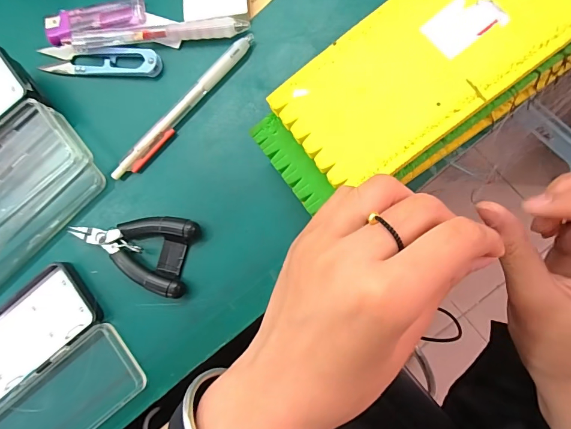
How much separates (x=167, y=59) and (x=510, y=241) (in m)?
0.267

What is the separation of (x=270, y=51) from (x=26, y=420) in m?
0.319

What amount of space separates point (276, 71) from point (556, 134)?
32.05 inches

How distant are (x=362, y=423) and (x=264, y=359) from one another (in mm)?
200

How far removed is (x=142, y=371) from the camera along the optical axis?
0.261m

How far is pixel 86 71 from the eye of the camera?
29.0 centimetres

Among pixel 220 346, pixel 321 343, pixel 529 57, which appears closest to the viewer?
pixel 321 343

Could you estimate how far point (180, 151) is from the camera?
0.278 metres

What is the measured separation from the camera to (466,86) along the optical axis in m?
0.200

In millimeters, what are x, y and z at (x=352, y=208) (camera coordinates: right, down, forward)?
(32, -3, 174)

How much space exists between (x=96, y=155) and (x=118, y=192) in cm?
3.2

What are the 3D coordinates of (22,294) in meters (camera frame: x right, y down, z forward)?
(-0.195, 0.059, 0.276)

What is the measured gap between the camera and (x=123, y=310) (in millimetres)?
275

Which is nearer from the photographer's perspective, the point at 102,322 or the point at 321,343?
the point at 321,343

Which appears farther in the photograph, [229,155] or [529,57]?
[229,155]

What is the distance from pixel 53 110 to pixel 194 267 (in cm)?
15.3

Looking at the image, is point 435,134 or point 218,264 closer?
point 435,134

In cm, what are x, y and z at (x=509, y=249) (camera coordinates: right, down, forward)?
(12.5, 1.9, 20.9)

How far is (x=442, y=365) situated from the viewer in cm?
90.8

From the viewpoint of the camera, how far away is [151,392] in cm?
26.2

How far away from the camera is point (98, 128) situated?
0.983ft

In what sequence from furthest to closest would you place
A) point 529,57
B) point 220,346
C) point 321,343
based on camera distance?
point 220,346 > point 529,57 > point 321,343

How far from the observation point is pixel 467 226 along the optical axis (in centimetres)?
15.4
